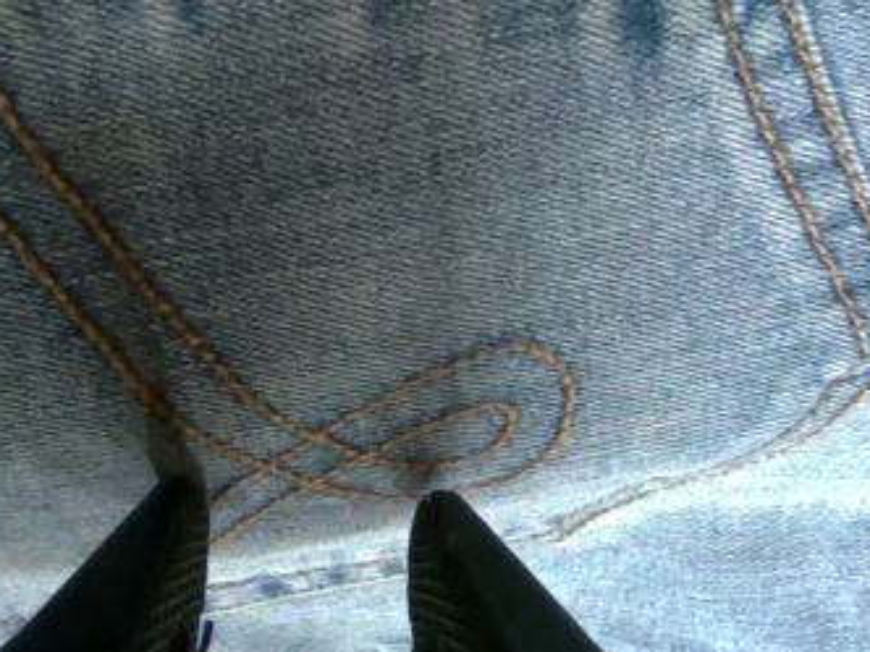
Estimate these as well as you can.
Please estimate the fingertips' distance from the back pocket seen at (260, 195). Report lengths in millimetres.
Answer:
Around 40 millimetres to the back pocket seen at (260, 195).
